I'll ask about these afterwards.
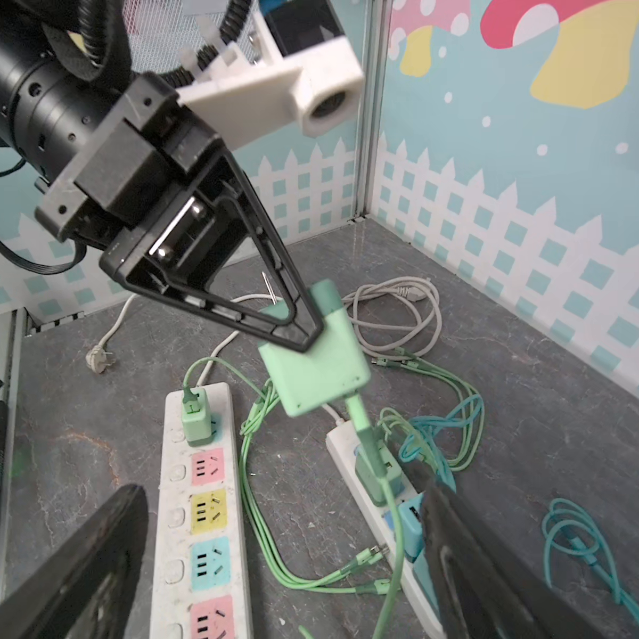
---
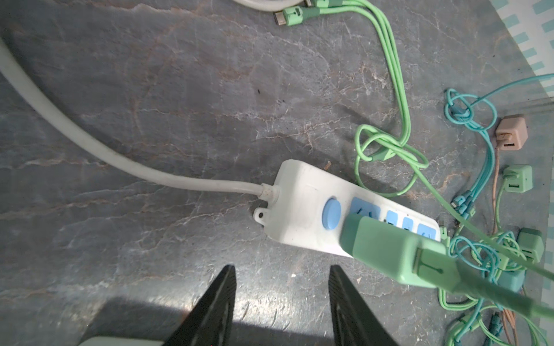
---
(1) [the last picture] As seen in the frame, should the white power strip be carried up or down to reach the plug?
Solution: up
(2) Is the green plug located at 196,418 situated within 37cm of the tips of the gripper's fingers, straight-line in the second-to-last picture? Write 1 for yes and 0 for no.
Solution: 1
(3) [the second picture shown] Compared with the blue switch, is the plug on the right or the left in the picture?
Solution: right
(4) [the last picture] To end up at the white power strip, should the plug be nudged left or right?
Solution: left
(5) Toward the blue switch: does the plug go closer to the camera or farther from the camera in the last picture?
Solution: closer
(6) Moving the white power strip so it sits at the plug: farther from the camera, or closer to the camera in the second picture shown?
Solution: farther
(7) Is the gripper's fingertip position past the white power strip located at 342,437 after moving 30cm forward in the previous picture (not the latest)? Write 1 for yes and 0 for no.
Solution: 1
